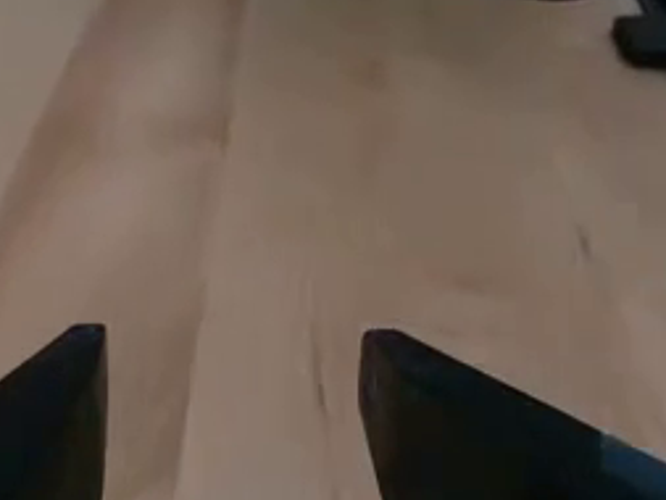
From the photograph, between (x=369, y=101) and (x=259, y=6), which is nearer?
(x=369, y=101)

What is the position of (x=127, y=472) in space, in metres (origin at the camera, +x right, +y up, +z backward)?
(-0.037, -0.040, -0.151)

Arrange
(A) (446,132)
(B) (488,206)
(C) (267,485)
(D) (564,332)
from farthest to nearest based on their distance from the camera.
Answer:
1. (A) (446,132)
2. (B) (488,206)
3. (D) (564,332)
4. (C) (267,485)

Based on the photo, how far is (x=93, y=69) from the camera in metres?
0.241

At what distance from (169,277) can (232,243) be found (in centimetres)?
2.0

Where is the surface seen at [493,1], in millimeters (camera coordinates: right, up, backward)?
(57, 92, -329)

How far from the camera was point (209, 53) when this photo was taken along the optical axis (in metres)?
0.262

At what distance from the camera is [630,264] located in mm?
229

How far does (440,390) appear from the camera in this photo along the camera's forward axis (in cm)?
8.9

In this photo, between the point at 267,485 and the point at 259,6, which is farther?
the point at 259,6

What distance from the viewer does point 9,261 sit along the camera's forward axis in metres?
0.179

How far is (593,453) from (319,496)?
0.089m

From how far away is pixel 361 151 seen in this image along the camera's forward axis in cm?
24.0

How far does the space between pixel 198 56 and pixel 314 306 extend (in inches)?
4.14

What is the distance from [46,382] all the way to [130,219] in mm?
119

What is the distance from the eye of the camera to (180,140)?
0.225 meters

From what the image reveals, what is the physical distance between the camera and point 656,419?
0.192 metres

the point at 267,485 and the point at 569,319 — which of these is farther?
the point at 569,319

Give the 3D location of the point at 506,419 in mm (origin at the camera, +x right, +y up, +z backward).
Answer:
(15, -15, -83)

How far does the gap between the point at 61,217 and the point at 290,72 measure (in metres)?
0.098

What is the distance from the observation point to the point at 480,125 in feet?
0.861

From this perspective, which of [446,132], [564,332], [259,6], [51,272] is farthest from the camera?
[259,6]

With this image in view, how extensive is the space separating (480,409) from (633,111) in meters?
0.225
